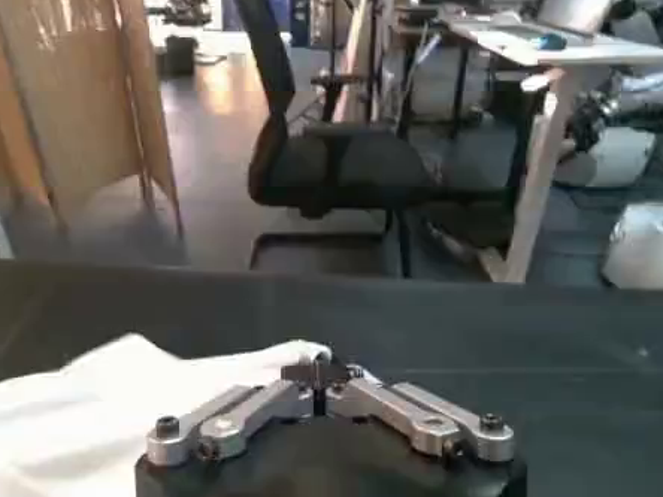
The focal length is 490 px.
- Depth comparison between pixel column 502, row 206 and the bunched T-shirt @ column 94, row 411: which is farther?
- That would be pixel column 502, row 206.
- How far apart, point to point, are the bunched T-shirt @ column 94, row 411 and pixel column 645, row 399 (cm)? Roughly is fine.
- My estimate is 31 centimetres.
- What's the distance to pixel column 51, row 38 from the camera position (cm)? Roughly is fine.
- It's about 186 centimetres away.
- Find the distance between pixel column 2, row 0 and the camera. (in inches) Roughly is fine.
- Its depth is about 66 inches.
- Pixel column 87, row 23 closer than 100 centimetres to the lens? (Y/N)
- N
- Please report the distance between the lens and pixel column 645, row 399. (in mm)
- Depth: 297 millimetres.
